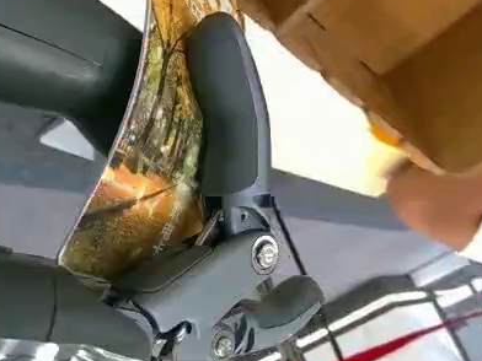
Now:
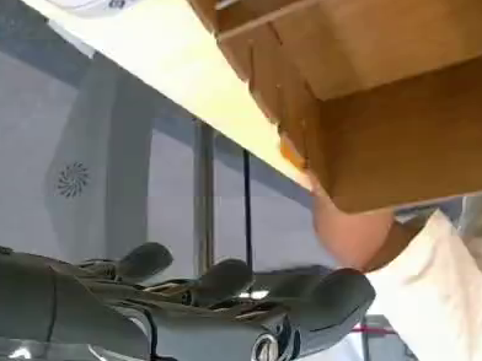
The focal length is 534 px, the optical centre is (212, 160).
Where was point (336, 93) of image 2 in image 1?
[393, 62]
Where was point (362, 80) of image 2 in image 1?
[417, 36]
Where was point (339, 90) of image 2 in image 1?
[396, 56]
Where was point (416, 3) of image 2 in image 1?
out of view
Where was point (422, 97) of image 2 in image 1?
out of view
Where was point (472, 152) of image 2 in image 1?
out of view
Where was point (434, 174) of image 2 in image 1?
out of view
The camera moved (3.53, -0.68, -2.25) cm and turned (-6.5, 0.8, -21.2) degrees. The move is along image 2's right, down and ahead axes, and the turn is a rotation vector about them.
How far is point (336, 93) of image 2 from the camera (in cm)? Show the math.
Match in image 1: (393, 62)
Lens distortion: small
Without the rotation = (393, 62) rotated by (6.5, -0.8, 21.2) degrees = (423, 73)
Disparity in x = 423 - 336 = 87 px
Pixels from centre = 423 - 212 = 211 px
Depth = (focal length * move right - pixels from centre * move ahead) / disparity = (534 * 3.53 - 211 * (-2.25)) / 87 = (1885.02 - (-474.75)) / 87 = 2359.77 / 87 = 27.1 cm
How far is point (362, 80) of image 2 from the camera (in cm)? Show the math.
Match in image 1: (417, 36)
Lens distortion: small
Without the rotation = (417, 36) rotated by (6.5, -0.8, 21.2) degrees = (456, 57)
Disparity in x = 456 - 362 = 94 px
Pixels from centre = 456 - 212 = 244 px
Depth = (focal length * move right - pixels from centre * move ahead) / disparity = (534 * 3.53 - 244 * (-2.25)) / 94 = (1885.02 - (-549)) / 94 = 2434.02 / 94 = 25.9 cm
